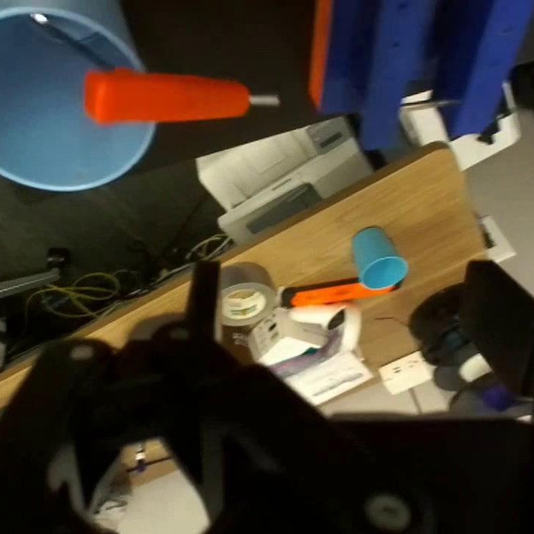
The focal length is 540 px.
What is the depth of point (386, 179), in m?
0.82
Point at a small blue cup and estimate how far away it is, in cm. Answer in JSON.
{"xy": [380, 264], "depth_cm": 84.8}
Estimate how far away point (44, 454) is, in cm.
8.3
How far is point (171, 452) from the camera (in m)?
0.12
